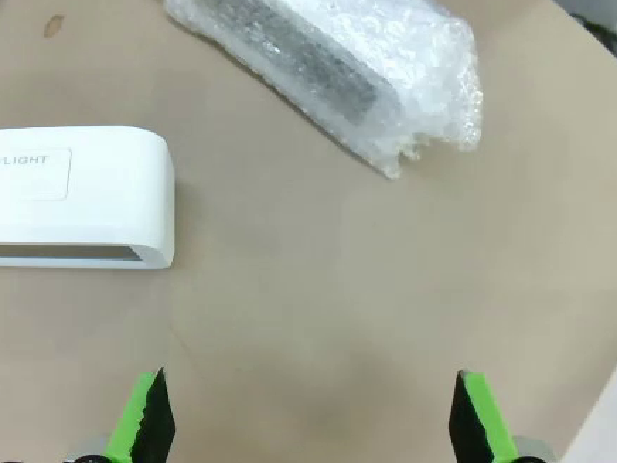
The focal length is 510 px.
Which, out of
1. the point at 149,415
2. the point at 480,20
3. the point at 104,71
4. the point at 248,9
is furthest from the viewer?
the point at 480,20

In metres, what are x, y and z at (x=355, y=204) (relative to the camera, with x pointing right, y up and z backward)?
(0.025, 0.014, -0.269)

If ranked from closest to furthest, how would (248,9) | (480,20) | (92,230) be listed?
(92,230)
(248,9)
(480,20)

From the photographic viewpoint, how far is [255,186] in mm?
263

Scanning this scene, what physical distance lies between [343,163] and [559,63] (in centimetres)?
17.6

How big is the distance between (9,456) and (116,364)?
8.2 centimetres

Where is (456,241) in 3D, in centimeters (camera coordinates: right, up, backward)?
(8.1, -0.5, -27.5)

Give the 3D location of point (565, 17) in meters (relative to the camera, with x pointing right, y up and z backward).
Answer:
(0.188, 0.154, -0.319)

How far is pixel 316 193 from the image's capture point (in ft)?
0.878

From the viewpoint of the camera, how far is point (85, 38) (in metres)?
0.264

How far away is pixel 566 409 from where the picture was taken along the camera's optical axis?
0.879 ft

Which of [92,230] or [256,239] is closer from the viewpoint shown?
[92,230]

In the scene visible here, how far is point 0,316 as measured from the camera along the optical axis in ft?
0.759

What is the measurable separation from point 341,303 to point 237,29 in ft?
0.486

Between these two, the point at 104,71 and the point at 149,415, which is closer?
the point at 149,415

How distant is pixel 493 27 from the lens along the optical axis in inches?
12.04

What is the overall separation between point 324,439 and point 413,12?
20.6 centimetres

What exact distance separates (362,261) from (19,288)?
0.180 metres

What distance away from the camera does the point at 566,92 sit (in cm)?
30.6

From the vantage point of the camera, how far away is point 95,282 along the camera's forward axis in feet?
0.797

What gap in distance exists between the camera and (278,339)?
251 millimetres

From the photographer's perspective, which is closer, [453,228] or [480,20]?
[453,228]

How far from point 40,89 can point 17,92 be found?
0.014m
